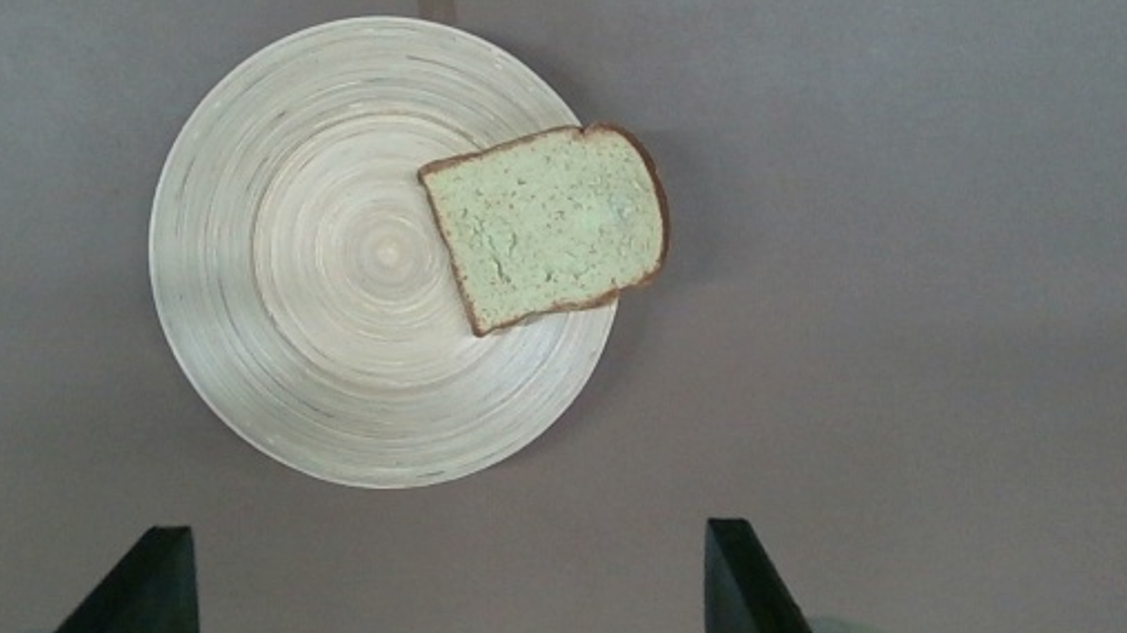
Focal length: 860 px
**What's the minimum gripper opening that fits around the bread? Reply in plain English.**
Measured across, the bread comes to 14.1 cm.

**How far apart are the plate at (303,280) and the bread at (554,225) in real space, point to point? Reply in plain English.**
Between the plate at (303,280) and the bread at (554,225), the distance is 17.8 cm.

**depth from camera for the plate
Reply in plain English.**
The depth at the plate is 57.7 cm.

